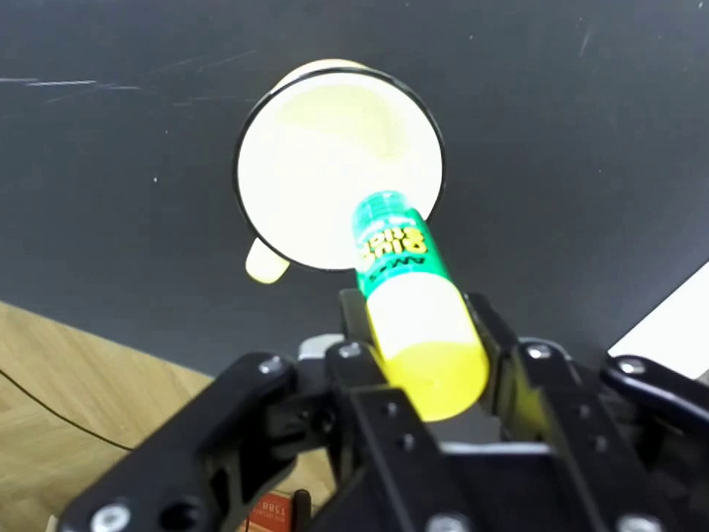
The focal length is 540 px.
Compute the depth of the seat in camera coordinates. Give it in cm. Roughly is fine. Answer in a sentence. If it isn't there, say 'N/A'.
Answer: N/A
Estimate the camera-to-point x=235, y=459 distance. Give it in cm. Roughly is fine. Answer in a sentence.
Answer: Measured from the camera, point x=235, y=459 is 10 cm away.
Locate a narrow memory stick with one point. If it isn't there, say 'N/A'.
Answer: N/A
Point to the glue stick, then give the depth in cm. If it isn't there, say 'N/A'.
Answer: x=411, y=295, 16 cm
